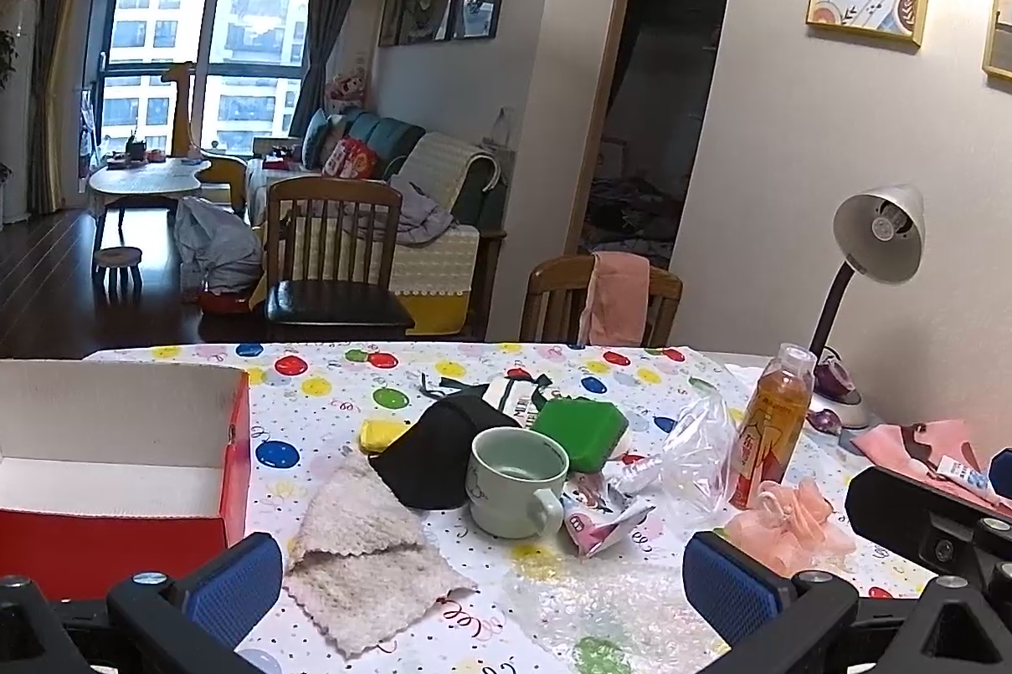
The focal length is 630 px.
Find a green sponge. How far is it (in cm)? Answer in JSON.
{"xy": [584, 425], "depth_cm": 59.9}
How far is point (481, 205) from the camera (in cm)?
234.2
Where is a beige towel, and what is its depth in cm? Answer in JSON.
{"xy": [366, 572], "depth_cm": 46.9}
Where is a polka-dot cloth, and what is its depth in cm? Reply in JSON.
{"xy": [469, 656], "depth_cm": 41.7}
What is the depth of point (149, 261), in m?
3.123
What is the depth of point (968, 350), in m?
0.825
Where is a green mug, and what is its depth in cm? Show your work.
Location: (529, 501)
Edges: (466, 478), (562, 488)
Size in pixels = √((562 - 466)² + (488 - 478)²) = 97 px
True size ≈ 8.1 cm
Depth = focal length × true size / size in pixels = 630 × 8.1 / 97 = 52.6 cm
